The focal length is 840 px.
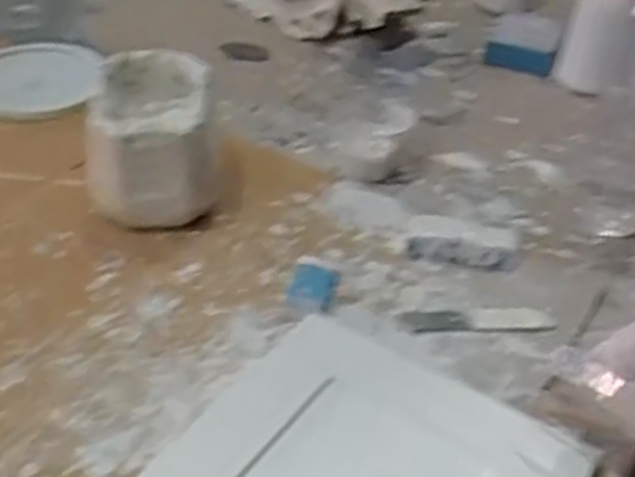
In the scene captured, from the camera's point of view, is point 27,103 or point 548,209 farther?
point 27,103

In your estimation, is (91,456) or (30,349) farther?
(30,349)

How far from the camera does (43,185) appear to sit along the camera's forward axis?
24.17 inches

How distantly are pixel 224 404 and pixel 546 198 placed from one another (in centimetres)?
32.3

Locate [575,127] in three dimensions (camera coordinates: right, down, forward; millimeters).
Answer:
(227, -97, 737)

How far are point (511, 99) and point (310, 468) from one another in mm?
464

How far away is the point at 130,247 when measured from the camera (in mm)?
558

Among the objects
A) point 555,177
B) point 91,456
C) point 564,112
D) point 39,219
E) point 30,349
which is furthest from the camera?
point 564,112

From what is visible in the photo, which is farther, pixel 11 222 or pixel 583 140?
pixel 583 140

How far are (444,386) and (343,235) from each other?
158 mm

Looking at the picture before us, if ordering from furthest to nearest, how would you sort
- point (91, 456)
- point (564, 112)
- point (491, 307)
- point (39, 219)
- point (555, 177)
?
point (564, 112)
point (555, 177)
point (39, 219)
point (491, 307)
point (91, 456)

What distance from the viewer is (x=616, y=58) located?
80.3cm

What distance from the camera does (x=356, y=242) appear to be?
577mm

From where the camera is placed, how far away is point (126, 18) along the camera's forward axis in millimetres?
874

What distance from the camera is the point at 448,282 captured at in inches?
21.59

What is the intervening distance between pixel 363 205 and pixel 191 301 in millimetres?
161

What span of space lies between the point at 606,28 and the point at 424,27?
0.20 m

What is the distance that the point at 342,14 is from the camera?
86.3 centimetres

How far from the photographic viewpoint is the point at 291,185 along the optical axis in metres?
0.63

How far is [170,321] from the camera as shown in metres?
0.50

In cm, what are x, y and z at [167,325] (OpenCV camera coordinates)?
(-8.9, 5.2, 50.0)

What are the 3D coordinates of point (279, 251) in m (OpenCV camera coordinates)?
(-0.026, 0.009, 0.565)

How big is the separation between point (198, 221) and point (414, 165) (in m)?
0.20
